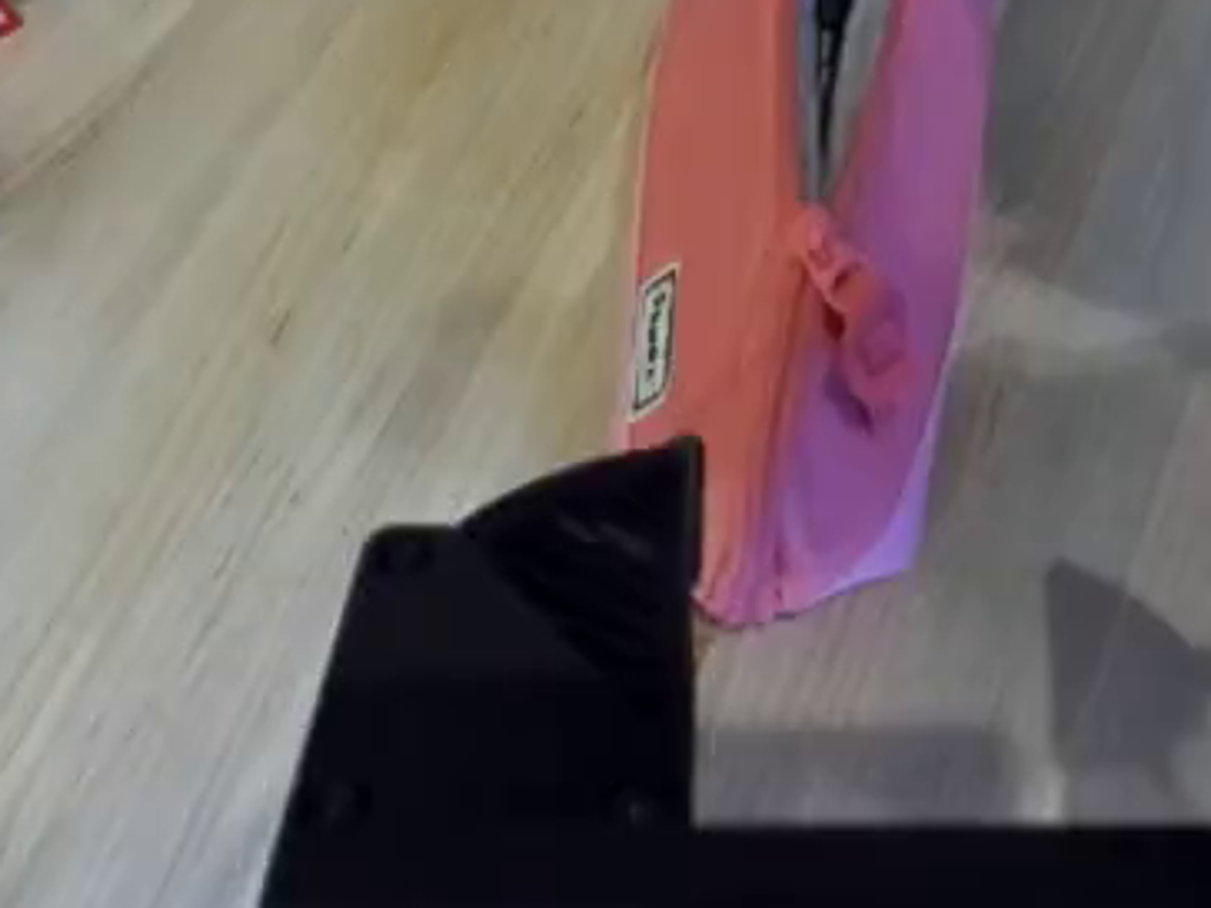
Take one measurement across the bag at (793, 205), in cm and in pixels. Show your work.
Actual size ≈ 8.4 cm
Edge pixels: (639, 193), (964, 220)
Size in the image = √((964 − 639)² + (220 − 193)²) = 326 px
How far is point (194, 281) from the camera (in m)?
0.35
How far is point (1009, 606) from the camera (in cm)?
31.8
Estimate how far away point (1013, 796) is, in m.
0.30
